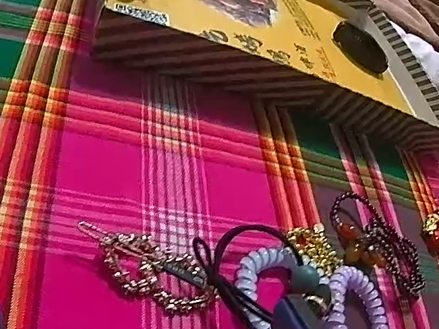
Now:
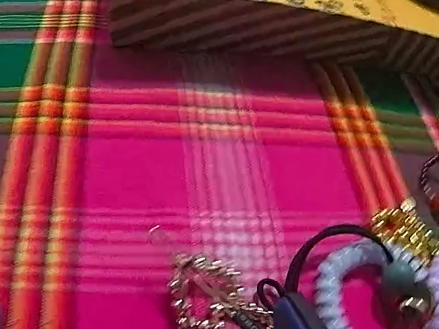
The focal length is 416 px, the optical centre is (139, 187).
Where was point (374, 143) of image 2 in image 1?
[296, 175]
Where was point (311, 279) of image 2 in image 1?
[233, 270]
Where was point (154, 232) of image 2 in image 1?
[112, 215]
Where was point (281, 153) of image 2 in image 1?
[218, 170]
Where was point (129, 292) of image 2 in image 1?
[88, 259]
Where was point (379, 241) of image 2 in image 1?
[292, 250]
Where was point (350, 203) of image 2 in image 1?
[271, 218]
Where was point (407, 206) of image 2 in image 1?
[318, 228]
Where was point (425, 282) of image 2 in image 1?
[327, 287]
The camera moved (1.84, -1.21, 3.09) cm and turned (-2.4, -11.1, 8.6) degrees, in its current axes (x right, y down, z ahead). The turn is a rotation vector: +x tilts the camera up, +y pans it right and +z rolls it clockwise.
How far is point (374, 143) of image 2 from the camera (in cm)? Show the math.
Same point in image 1: (296, 175)
Lens distortion: too large to triangulate
Depth by eye ≈ 17.4 cm
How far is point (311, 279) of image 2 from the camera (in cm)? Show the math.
Same point in image 1: (233, 270)
Lens distortion: too large to triangulate
Depth by eye ≈ 13.5 cm
